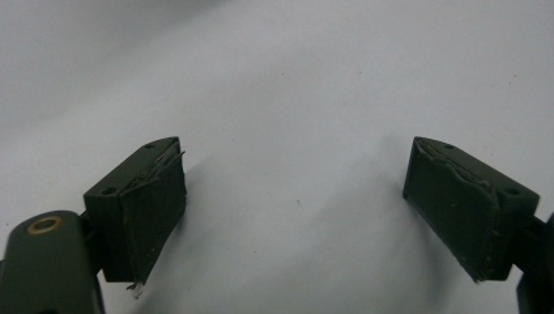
Q: Given 20 cm, is pixel x=127, y=174 nearer the camera than that? Return a boolean.
A: True
Q: How far away does pixel x=247, y=75 sit from the point where this was shot?
A: 12.7 cm.
Q: What distance separates pixel x=191, y=245 from the camera?
A: 9.5 cm.
